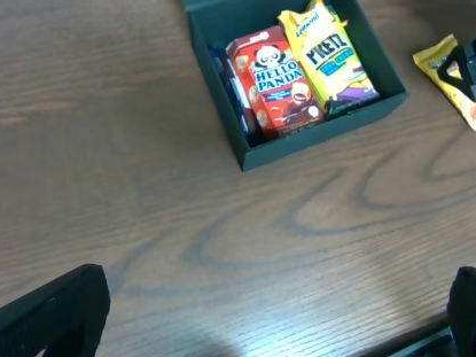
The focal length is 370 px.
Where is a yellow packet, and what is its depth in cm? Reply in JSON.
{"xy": [322, 48], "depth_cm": 47.1}
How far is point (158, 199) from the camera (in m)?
0.429
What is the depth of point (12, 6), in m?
0.478
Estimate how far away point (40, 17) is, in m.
0.478
